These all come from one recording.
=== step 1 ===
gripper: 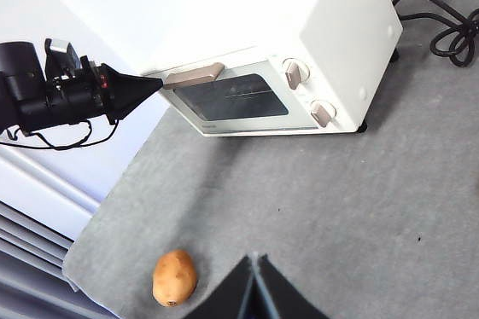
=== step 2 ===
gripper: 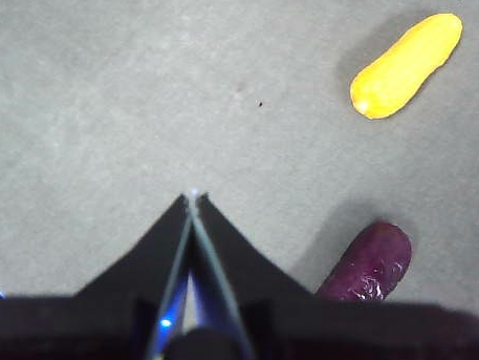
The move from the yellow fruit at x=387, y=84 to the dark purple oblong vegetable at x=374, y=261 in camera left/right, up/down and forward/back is 3.1 centimetres to the left, 13.1 centimetres down and 5.3 centimetres back.
